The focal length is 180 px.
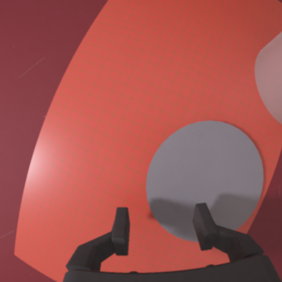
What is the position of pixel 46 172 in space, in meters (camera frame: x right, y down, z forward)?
(-0.083, 0.027, 0.146)

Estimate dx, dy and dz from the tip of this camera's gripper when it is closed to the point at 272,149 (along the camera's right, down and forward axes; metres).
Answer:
(0.103, -0.045, 0.013)

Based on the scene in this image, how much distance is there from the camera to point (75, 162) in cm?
14.4

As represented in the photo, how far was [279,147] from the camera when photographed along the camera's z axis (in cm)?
13.5

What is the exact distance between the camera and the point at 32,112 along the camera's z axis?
14.8cm

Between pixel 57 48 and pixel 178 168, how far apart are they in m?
0.154

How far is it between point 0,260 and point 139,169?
0.219 m

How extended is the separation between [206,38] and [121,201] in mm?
159

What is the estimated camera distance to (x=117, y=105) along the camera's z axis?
0.143 m

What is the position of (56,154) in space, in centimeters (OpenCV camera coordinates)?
(-7.2, 1.1, 14.5)

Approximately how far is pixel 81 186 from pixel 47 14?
184mm

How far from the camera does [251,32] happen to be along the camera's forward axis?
138 mm

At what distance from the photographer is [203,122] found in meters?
0.135

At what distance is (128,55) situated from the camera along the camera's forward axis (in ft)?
0.471

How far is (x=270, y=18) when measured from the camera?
0.136 metres

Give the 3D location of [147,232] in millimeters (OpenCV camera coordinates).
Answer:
(5, 76, 140)

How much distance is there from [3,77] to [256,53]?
26.0 cm

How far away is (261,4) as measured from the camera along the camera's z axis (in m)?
0.137

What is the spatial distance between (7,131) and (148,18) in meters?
0.173
